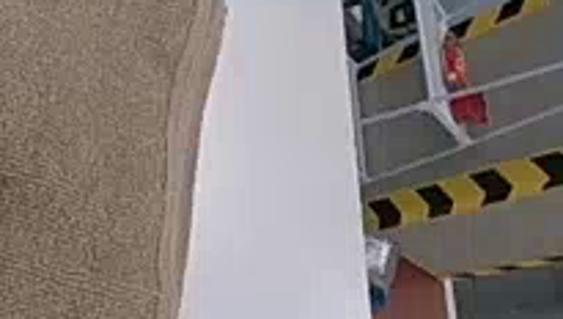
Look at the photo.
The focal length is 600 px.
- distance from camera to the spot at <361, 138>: 2.40 m.
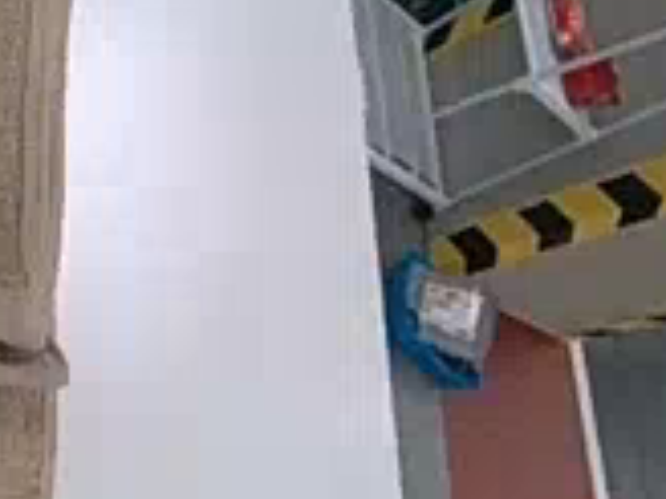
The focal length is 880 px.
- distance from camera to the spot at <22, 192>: 0.26 m.
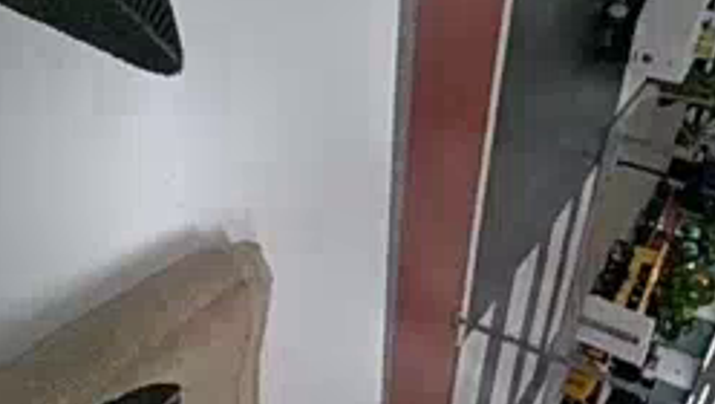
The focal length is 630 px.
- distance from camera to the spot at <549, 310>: 6.18 m.
